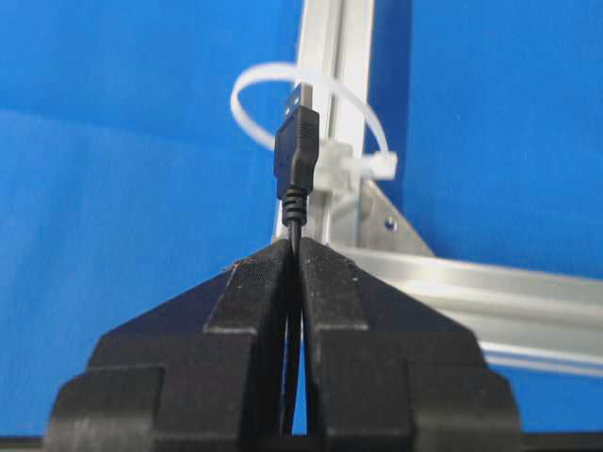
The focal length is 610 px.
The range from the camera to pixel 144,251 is 9.4 inches.
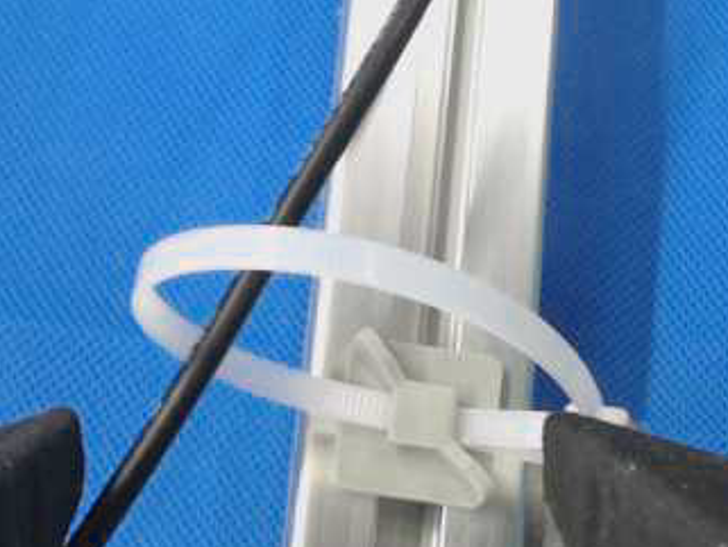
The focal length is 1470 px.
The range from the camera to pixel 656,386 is 8.7 inches.
